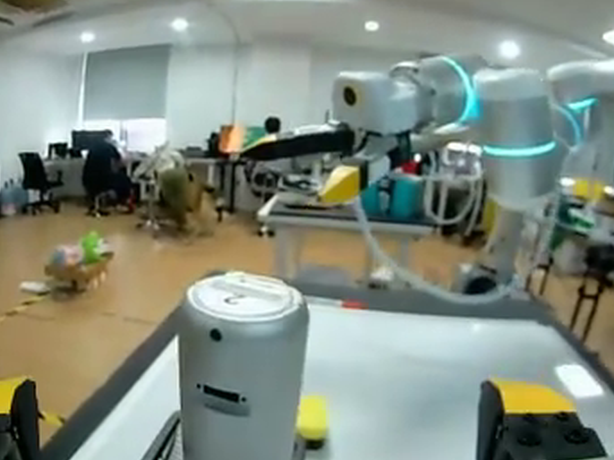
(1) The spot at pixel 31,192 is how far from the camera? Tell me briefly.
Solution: 4.26 m from the camera.
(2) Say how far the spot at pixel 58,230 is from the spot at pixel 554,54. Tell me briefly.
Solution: ~6.30 m
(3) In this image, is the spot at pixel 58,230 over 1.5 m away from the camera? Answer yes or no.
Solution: yes
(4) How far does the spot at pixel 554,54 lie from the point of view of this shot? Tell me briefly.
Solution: It's 3.67 m away.
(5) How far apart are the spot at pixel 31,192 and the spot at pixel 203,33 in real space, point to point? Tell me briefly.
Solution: It comes to 3.27 m.
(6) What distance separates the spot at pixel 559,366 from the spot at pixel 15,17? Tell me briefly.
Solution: It comes to 5.29 m.
